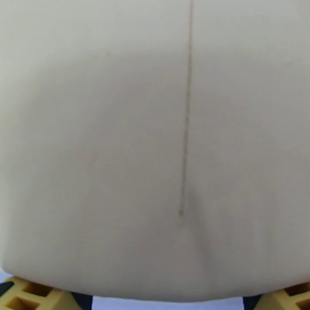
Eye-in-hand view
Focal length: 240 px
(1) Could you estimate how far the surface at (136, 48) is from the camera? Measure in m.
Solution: 0.062 metres.
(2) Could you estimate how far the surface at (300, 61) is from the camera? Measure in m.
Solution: 0.059 metres.
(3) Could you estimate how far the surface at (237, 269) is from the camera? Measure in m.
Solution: 0.060 metres.
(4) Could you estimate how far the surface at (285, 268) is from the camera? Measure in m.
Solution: 0.061 metres.
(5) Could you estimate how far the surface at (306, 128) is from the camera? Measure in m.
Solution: 0.060 metres.
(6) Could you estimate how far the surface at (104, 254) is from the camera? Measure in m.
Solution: 0.061 metres.
